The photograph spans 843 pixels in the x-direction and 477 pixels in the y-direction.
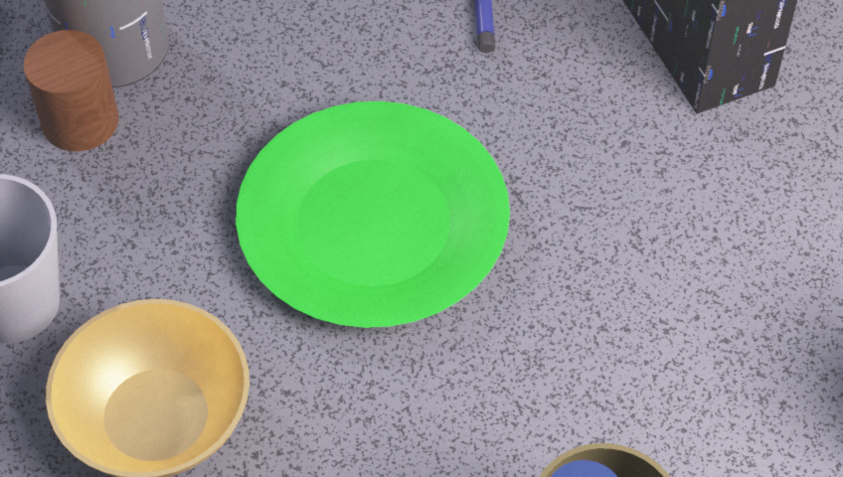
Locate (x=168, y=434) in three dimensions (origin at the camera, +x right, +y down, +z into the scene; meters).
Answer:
(-0.146, 0.114, 1.039)

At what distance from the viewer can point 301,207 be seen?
3.696 ft

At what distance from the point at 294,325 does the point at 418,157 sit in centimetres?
14.1

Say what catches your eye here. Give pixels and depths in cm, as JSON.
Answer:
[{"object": "bowl", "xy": [147, 389], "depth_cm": 105.6}, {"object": "plate", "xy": [373, 214], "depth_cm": 112.4}]

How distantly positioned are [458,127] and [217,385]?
232mm

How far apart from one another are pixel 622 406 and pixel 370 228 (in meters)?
0.194

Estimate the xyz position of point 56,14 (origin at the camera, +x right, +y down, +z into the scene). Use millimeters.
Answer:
(-230, -141, 1131)

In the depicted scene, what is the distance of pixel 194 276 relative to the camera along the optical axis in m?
1.103

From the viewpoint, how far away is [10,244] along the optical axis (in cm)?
109.0

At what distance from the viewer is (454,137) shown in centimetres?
114.2

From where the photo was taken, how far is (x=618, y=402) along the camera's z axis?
1054mm

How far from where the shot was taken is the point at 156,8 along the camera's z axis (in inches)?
45.44

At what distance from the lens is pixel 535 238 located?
3.667 ft

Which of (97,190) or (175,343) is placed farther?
(97,190)

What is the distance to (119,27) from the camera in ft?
3.719

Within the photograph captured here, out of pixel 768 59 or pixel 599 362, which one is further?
pixel 768 59

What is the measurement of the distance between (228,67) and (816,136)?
0.388m
